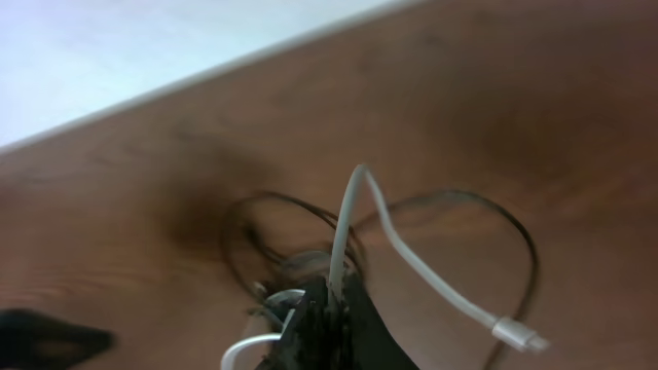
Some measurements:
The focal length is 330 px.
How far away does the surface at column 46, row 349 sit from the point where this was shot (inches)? Approx. 10.6 in.
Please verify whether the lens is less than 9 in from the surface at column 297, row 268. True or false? False.
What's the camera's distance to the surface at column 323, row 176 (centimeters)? Approx. 44.8 cm.
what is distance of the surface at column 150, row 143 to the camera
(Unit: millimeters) Approx. 591 mm.
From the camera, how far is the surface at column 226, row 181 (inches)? Approx. 19.8 in.
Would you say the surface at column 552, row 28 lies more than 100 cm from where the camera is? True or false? False.
